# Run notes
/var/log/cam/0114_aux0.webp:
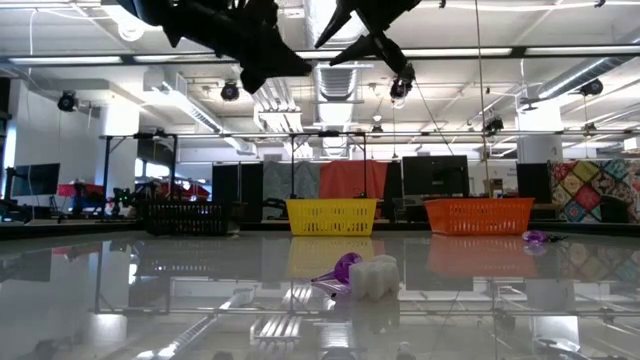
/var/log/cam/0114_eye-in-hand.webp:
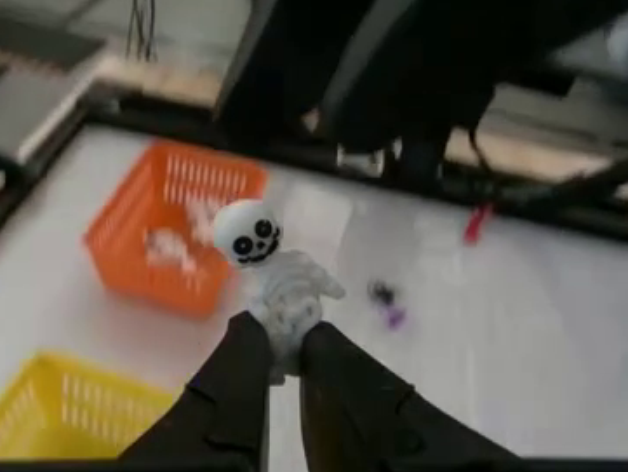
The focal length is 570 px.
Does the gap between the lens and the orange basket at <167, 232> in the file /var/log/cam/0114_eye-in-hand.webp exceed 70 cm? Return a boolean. false
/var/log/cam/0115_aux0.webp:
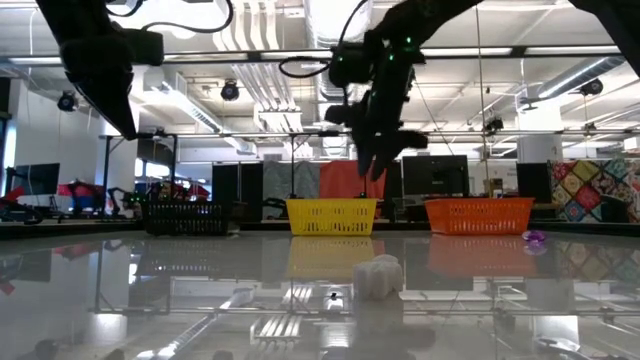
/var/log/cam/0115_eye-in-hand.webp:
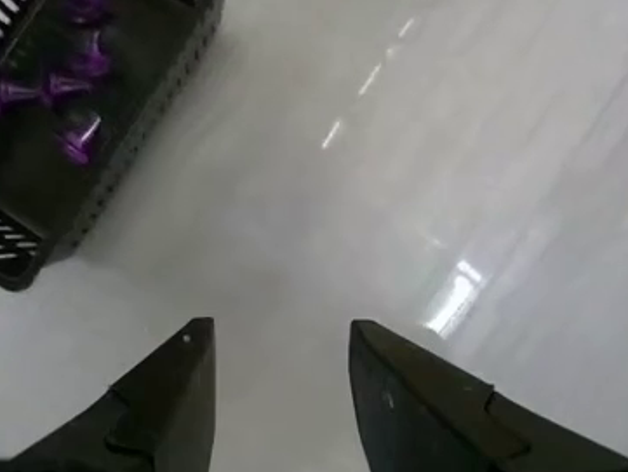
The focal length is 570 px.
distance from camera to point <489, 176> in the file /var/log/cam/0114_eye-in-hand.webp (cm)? 65.2
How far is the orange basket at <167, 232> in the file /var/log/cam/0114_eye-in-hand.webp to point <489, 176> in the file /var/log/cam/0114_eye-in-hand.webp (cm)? 36.7
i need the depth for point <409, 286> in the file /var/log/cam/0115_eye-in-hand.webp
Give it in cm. 24.3
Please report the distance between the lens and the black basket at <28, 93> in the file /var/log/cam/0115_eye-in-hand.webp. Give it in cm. 24.7
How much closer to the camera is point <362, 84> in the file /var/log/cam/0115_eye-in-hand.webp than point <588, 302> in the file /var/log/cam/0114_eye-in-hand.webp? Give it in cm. 29.6
